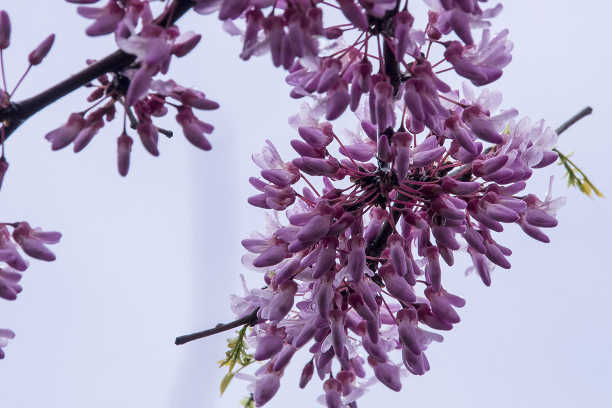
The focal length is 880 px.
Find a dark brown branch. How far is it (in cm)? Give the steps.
Position in the image: (220, 328)
Edges: (174, 342), (258, 317)
Span in pixels = √((258 − 174)² + (342 − 317)²) = 88 px
True span ≈ 2.6 cm
Depth = focal length × true span / span in pixels = 880 × 2.6 / 88 = 26.0 cm
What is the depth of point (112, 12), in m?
0.206
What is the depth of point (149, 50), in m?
0.200
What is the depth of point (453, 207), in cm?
23.2
